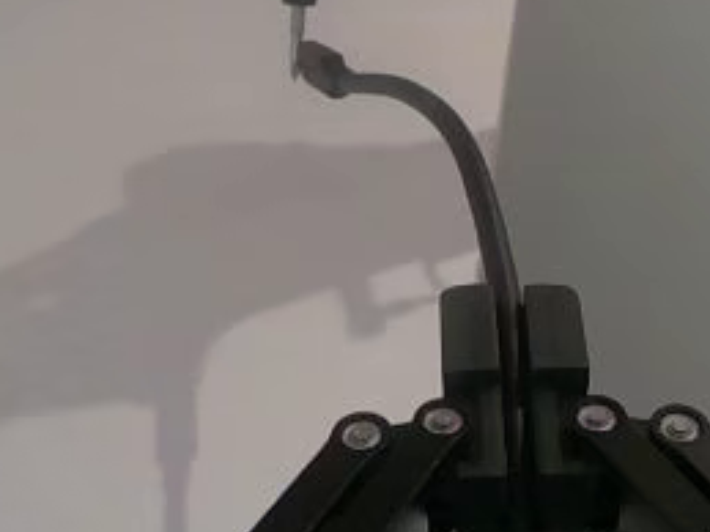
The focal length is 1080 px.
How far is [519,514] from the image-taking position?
15.1 cm

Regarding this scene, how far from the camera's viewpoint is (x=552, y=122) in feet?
3.240

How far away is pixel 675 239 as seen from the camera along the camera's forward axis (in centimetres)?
104.3

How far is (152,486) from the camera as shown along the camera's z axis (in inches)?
14.59

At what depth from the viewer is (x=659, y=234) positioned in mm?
1044

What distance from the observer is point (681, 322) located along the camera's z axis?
43.45 inches

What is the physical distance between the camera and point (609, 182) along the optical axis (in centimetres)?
101.6
